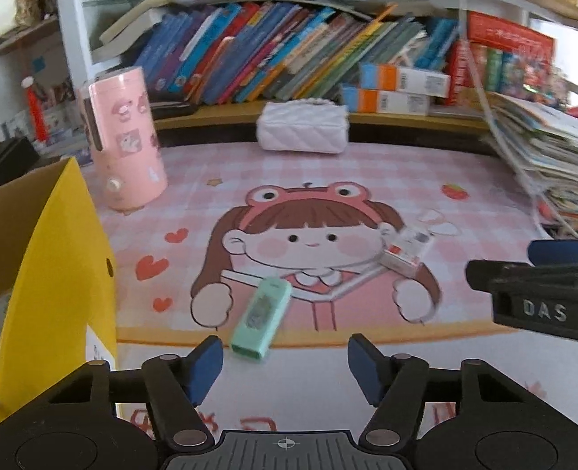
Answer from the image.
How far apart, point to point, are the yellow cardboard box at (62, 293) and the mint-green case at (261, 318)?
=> 5.0 in
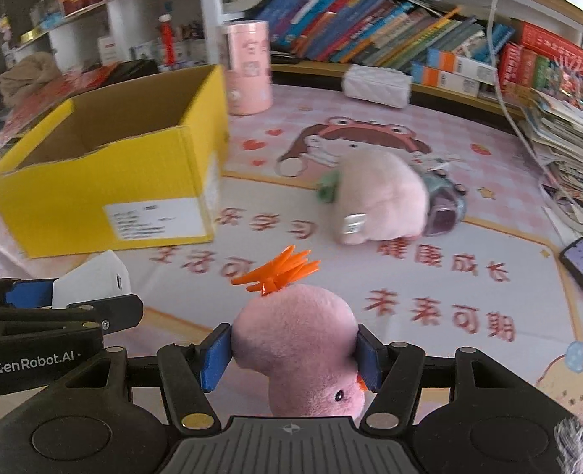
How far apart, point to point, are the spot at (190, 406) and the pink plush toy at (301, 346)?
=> 2.4 in
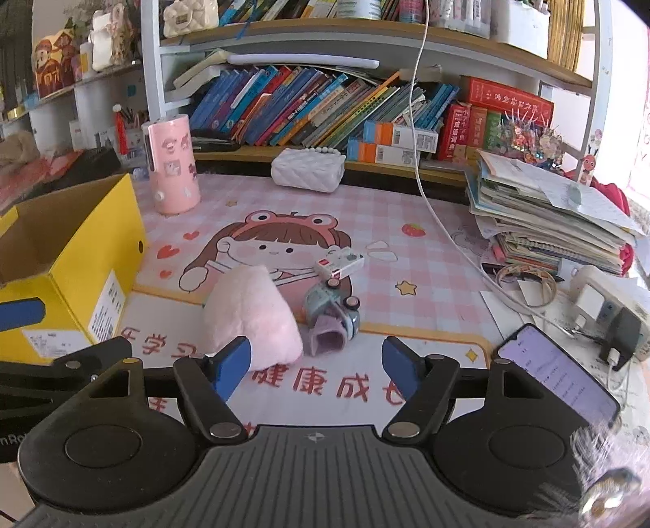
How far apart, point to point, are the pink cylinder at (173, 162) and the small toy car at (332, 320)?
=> 14.2 in
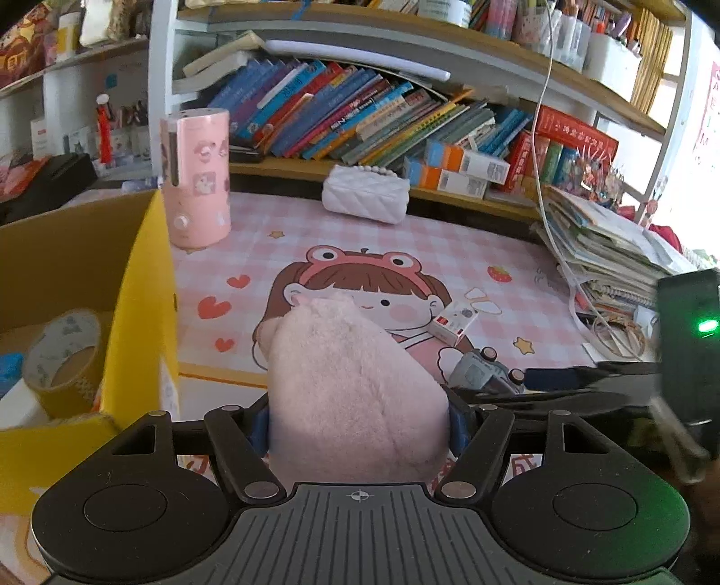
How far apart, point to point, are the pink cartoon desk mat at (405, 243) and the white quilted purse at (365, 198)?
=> 3.3 in
